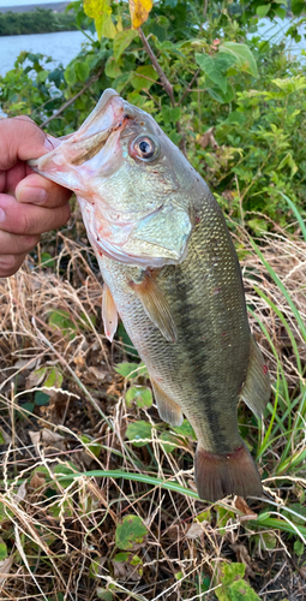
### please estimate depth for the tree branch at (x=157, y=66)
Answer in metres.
0.698 m

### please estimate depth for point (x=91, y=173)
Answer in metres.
0.419 m

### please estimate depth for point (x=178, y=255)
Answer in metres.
0.439 m

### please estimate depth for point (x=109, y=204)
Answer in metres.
0.435 m

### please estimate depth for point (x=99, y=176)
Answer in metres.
0.423 m

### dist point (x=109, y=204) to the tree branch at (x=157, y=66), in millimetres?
355 mm

